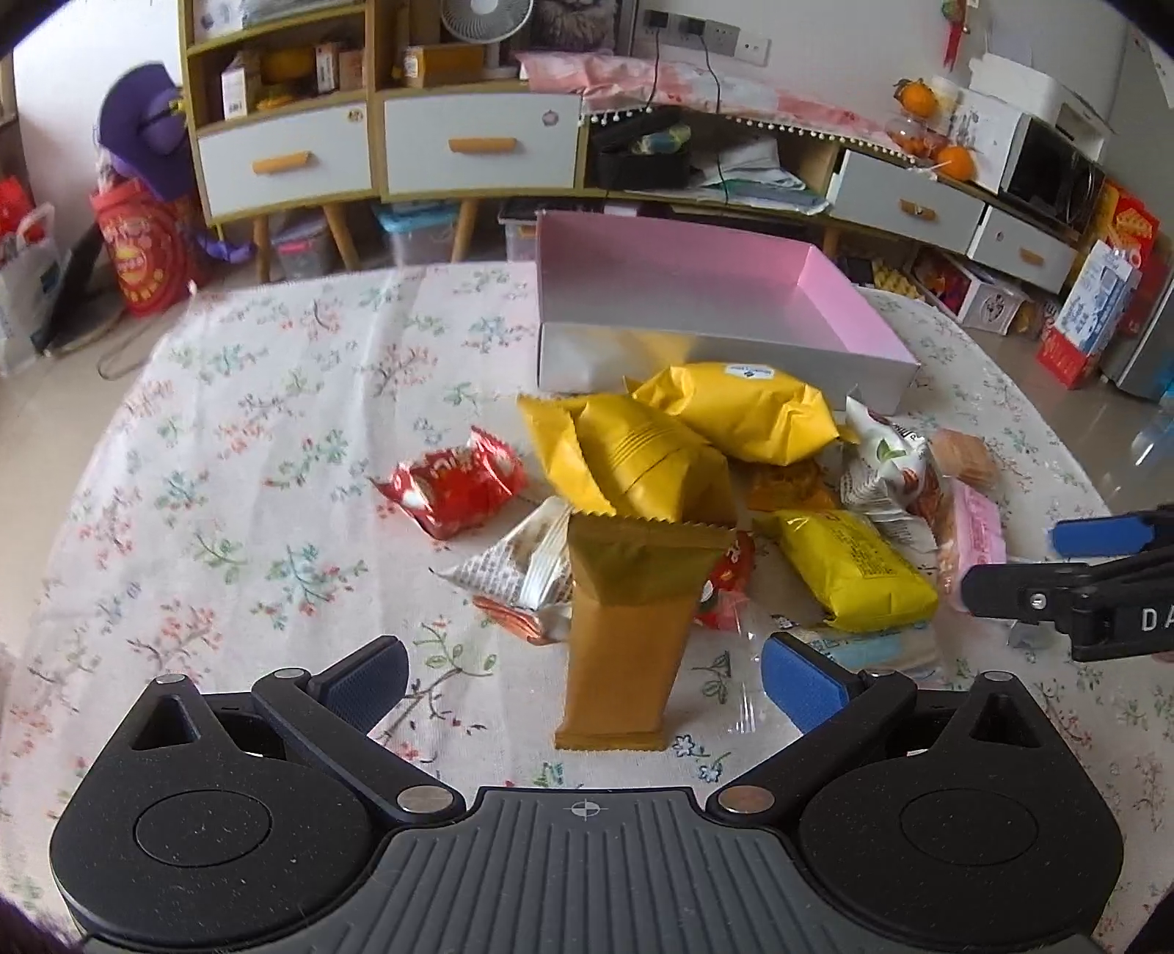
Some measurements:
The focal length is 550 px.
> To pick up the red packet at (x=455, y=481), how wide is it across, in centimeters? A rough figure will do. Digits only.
4
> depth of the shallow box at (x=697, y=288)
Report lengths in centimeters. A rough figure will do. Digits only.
43
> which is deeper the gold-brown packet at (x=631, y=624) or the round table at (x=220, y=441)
round table
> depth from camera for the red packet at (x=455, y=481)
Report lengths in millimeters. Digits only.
240
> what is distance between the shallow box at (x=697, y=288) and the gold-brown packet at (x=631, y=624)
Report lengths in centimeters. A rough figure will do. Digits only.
36
